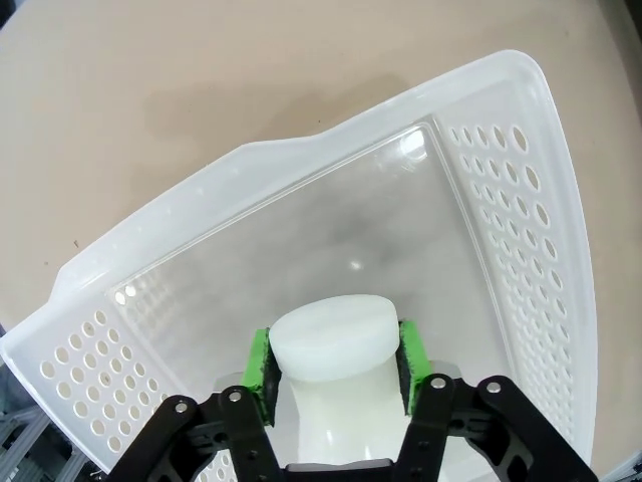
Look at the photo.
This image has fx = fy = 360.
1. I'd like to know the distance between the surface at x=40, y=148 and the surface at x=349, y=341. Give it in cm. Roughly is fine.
18 cm.
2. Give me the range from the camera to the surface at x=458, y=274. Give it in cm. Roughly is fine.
17 cm.
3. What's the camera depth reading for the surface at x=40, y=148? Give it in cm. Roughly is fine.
15 cm.
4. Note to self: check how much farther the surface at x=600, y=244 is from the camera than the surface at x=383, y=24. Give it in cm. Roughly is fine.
3 cm.
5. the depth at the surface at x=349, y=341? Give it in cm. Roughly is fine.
12 cm.
